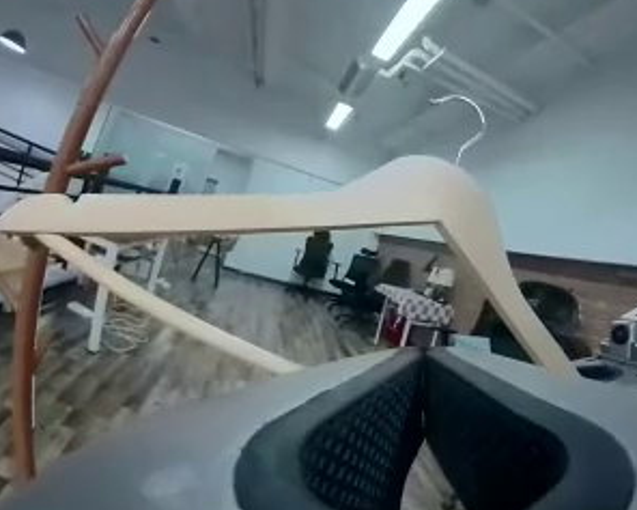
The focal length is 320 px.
Prompt: In the actual world, point (255, 173) is how far from point (599, 67)? Answer in m.
Response: 5.09

Prompt: In the actual world, point (605, 82) is how far from point (276, 33)? Answer in m.
Response: 3.79

Prompt: In the actual world, point (487, 67) is how far from point (487, 24)? Answer in m.
Response: 0.57

Prompt: is point (255, 173) nearer to camera compared to point (599, 67)
(yes/no)
Response: no

Prompt: Distance of point (487, 24) from the lens? Answer in m.
Response: 1.96

Prompt: camera to point (276, 33) distance pls
Answer in m.
Response: 3.65

